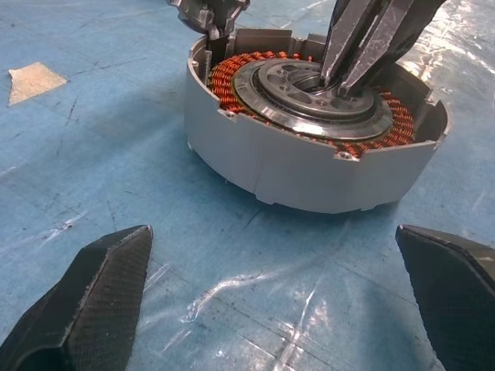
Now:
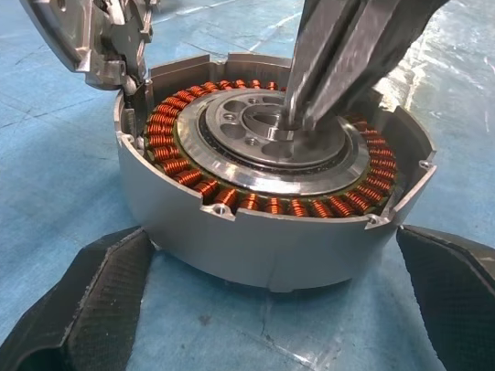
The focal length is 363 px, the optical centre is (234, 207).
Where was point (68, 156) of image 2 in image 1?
[129, 98]
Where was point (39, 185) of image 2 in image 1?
[109, 116]
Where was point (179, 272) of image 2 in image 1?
[220, 183]
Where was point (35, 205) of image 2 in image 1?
[107, 129]
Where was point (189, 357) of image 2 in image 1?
[227, 236]
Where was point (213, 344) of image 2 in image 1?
[245, 230]
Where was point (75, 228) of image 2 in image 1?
[139, 147]
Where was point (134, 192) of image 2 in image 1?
[192, 113]
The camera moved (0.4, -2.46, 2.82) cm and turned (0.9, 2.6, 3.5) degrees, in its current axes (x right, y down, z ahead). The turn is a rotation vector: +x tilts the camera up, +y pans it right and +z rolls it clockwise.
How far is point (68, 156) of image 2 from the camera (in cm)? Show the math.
In image 1: (129, 98)
Lens distortion: small
With the camera's turn undone = (129, 98) rotated by (-0.9, -2.6, -3.5) degrees = (105, 110)
Shift in y = 110 − 156 = -46 px
Pixels from centre = 110 − 207 = -97 px
Depth = (focal length × move down − pixels from centre × move ahead) ÷ shift = (363 × (-2.46) − (-97) × 2.82) ÷ (-46) = (-892.98 − (-273.54)) ÷ (-46) = -619.44 ÷ (-46) = 13.5 cm
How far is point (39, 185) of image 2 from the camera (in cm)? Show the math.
In image 1: (109, 116)
Lens distortion: small
With the camera's turn undone = (109, 116) rotated by (-0.9, -2.6, -3.5) degrees = (86, 129)
Shift in y = 129 − 185 = -56 px
Pixels from centre = 129 − 207 = -78 px
Depth = (focal length × move down − pixels from centre × move ahead) ÷ shift = (363 × (-2.46) − (-78) × 2.82) ÷ (-56) = (-892.98 − (-219.96)) ÷ (-56) = -673.02 ÷ (-56) = 12.0 cm
